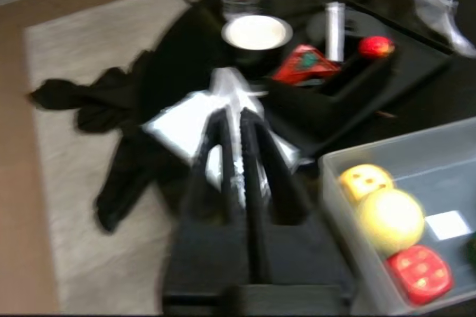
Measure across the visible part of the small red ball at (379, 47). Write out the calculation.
True size ≈ 4.7 cm
Edge pixels: (358, 47), (394, 47)
Size in the image = 394 - 358 = 36 px
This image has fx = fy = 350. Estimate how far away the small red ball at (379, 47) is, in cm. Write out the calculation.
Depth = focal length · true size / size in the image = 350 · 4.7 / 36 = 45.7 cm
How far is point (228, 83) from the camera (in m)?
0.479
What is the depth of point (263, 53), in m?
0.505
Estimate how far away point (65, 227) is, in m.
0.937
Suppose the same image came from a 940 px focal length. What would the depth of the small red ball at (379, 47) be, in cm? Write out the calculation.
Depth = focal length · true size / size in the image = 940 · 4.7 / 36 = 122.7 cm
